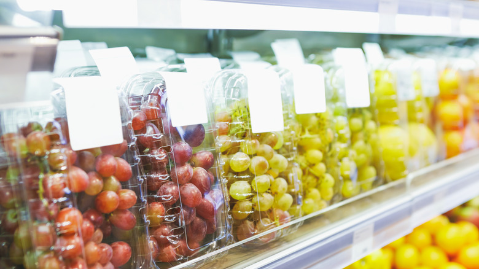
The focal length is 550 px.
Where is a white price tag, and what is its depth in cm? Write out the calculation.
Location: (91, 112)
Opposite edges: (80, 77), (102, 145)
Size in the image = √((102 - 80)² + (145 - 77)²) = 71 px
Real size ≈ 6.9 cm
Distance = focal length × real size / size in the image = 550 × 6.9 / 71 = 53.5 cm
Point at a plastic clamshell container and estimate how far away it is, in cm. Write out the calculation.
Location: (177, 177)
Opposite edges: (149, 74), (199, 256)
Size in the image = √((199 - 149)² + (256 - 74)²) = 189 px
Real size ≈ 20.4 cm
Distance = focal length × real size / size in the image = 550 × 20.4 / 189 = 59.4 cm
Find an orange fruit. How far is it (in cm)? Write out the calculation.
Location: (451, 239)
Opposite edges: (449, 255), (452, 223)
Size in the image = √((452 - 449)² + (255 - 223)²) = 32 px
Real size ≈ 5.9 cm
Distance = focal length × real size / size in the image = 550 × 5.9 / 32 = 101.4 cm
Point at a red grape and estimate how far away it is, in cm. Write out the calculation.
Location: (69, 246)
Opposite edges: (55, 246), (81, 245)
Size in the image = √((81 - 55)² + (246 - 245)²) = 26 px
Real size ≈ 2.4 cm
Distance = focal length × real size / size in the image = 550 × 2.4 / 26 = 50.8 cm
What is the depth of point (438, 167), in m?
1.027
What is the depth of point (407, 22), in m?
0.806
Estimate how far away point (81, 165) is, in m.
0.524
